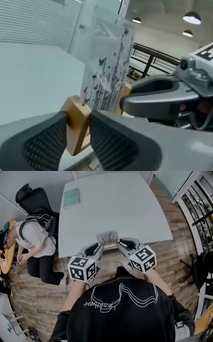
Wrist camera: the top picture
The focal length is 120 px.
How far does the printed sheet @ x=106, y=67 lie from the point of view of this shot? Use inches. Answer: 4.7 in from the camera.
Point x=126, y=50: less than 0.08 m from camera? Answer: no
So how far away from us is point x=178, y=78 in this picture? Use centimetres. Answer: Looks like 19.6 cm.
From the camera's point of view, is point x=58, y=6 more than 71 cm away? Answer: yes
